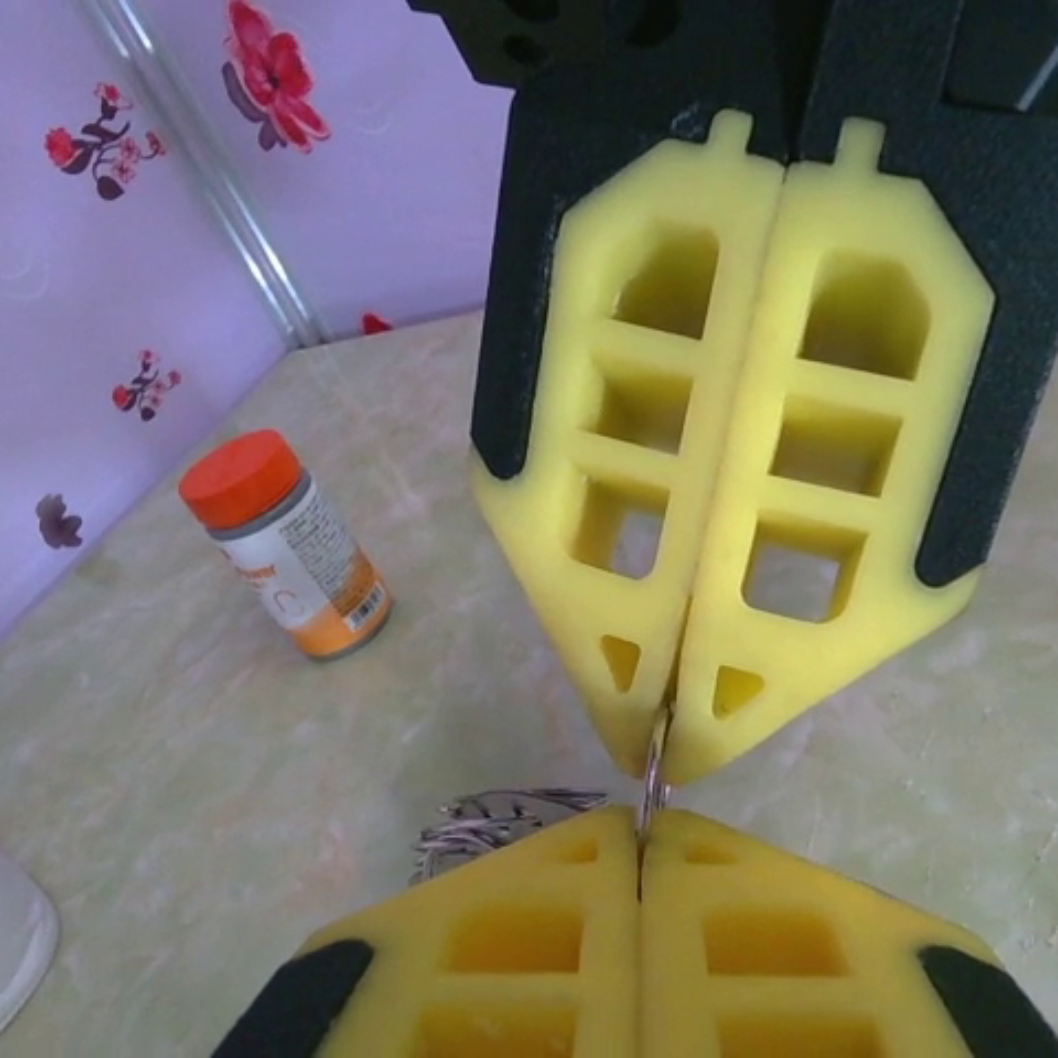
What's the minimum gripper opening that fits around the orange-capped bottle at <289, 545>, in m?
0.051 meters
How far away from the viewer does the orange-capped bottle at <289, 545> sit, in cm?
39.6 centimeters
